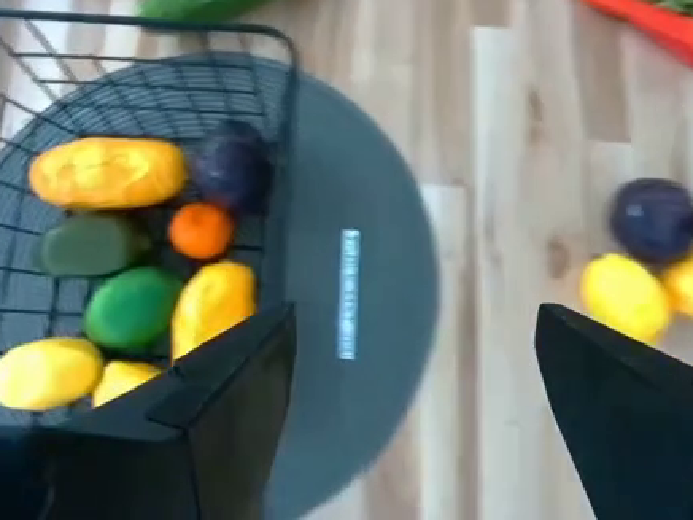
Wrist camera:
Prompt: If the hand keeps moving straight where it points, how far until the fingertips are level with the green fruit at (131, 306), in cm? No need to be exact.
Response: 21 centimetres

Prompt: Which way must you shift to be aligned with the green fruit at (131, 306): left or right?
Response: Left

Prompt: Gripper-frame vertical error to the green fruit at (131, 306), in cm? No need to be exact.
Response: Down: 10 centimetres

